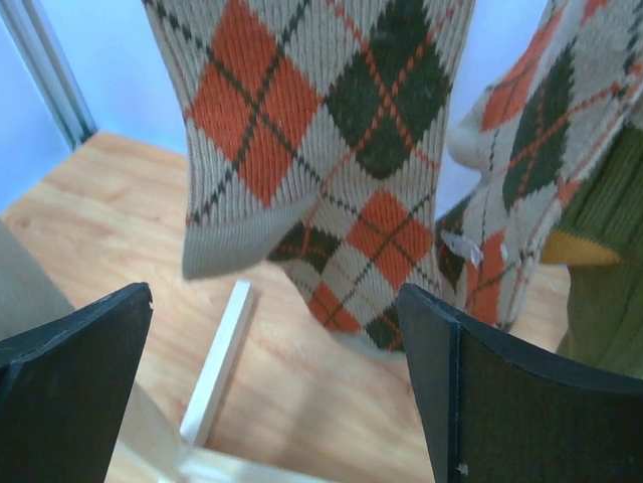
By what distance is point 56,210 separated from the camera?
413mm

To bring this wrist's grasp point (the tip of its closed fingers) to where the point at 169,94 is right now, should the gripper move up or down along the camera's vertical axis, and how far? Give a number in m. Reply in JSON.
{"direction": "up", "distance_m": 0.174}

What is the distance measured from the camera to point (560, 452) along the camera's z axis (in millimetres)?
64

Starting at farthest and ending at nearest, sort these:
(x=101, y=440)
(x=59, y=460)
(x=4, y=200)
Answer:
(x=4, y=200) → (x=101, y=440) → (x=59, y=460)

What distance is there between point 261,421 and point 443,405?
0.211m

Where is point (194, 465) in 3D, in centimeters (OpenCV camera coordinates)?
(-7.0, 12.2, 23.1)

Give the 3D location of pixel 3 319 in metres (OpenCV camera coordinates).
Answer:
(-0.082, 0.020, 0.105)

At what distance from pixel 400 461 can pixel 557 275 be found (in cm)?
20.6

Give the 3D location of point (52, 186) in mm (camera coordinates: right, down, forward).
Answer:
(-285, -58, 436)

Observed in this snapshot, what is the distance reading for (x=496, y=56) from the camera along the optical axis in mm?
300

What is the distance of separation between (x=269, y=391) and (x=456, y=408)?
0.224 meters

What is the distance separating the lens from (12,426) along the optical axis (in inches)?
2.87

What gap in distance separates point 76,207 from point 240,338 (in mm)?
231

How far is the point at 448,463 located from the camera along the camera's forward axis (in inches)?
4.18

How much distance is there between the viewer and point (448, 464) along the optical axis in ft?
0.349

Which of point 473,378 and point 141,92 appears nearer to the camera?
point 473,378

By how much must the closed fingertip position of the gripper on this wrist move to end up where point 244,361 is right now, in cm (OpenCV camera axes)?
(-4.0, 7.0, 16.8)

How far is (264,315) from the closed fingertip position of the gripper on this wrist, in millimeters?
200

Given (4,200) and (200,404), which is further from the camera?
(4,200)

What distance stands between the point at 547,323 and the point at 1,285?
354 mm

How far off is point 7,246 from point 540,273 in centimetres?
37.8

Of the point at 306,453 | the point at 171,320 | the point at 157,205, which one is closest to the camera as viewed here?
the point at 306,453

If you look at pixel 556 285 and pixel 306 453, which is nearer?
pixel 306 453

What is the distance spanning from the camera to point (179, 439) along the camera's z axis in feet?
0.771

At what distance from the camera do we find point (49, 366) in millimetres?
84

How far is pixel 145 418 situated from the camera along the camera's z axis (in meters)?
0.193

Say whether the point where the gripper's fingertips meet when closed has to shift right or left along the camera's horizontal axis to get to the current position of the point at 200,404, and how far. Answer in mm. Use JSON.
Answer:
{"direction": "left", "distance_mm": 63}
